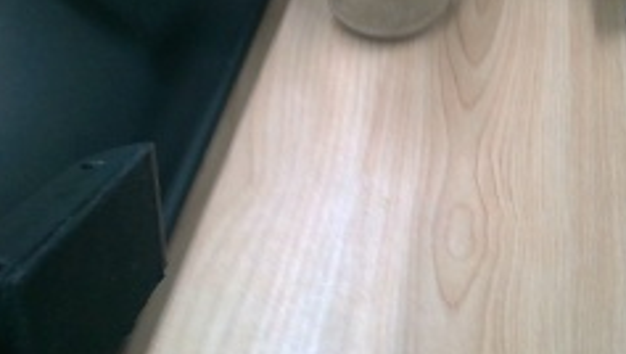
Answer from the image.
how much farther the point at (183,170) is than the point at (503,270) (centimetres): 3.3
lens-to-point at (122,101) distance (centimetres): 27.1
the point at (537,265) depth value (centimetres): 21.1
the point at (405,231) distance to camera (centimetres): 22.6
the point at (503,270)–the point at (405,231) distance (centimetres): 4.0
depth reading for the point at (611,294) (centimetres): 20.2
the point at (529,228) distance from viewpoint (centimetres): 21.9
